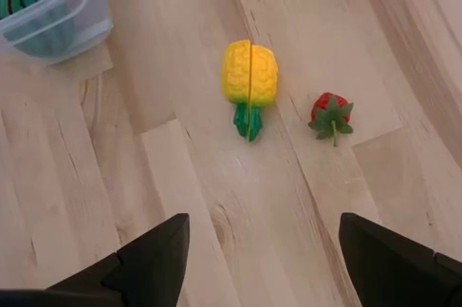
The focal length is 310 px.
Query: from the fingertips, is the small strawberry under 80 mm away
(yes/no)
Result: no
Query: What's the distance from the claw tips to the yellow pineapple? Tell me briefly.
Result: Measured at the fingertips, my distance to the yellow pineapple is 166 mm.
